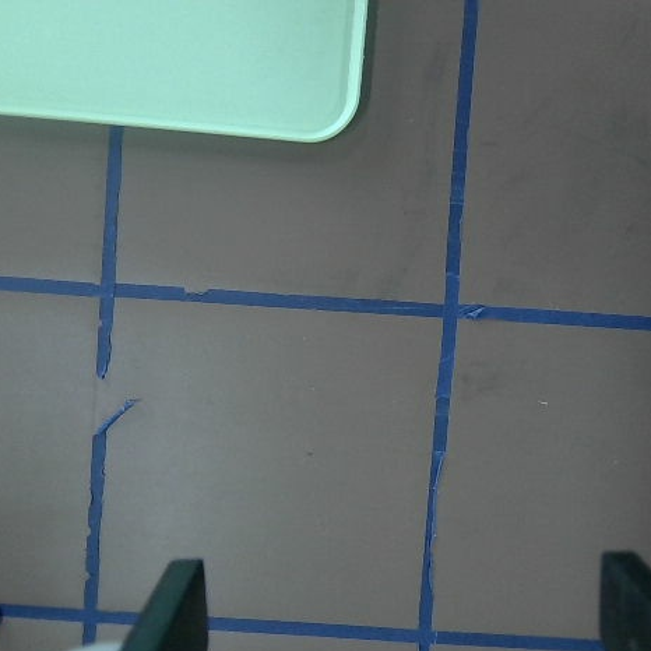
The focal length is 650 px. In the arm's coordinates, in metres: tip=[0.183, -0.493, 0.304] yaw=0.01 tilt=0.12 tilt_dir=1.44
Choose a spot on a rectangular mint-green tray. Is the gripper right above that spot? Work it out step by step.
Rectangular mint-green tray: pixel (256, 69)
Spot straight below the gripper: (365, 426)
Error right in the image ≈ -0.070 m
Error up in the image ≈ 0.251 m
Image right, in the arm's axes = (cos(yaw), sin(yaw)) = (cos(0.01), sin(0.01)) = (1.000, 0.010)
Image up, in the arm's axes = (-sin(yaw), cos(yaw)) = (-0.010, 1.000)
Move = error right × image right + error up × image up = -0.070 × (1.000, 0.010) + 0.251 × (-0.010, 1.000) = (-0.073, 0.250) m
New position = tip + move = (0.183, -0.493) + (-0.073, 0.250) = (0.110, -0.243) m
Length of the move = √((-0.073)² + 0.250²) = 0.260 m
Lined up (within 0.02 m)? 0.260 ≥ 0.02, so no
